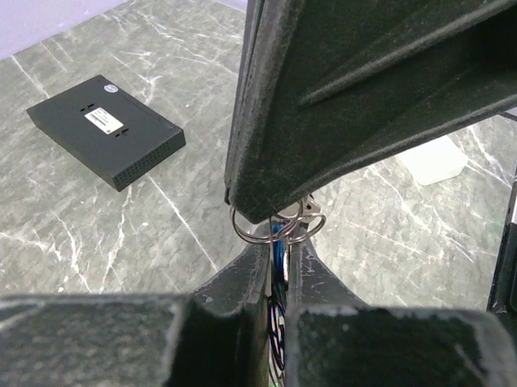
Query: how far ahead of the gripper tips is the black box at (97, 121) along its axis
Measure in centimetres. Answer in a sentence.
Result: In the gripper's forward direction, the gap from the tips to the black box measures 24.6 centimetres.
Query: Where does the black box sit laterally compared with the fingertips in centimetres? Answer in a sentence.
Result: Relative to the jaws, the side-to-side position of the black box is 23.7 centimetres left.
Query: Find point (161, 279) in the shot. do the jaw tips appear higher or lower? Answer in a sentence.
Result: The jaw tips are higher in the shot.
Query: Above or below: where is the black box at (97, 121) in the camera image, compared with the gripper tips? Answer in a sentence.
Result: In the camera image, the black box at (97, 121) is above the gripper tips.
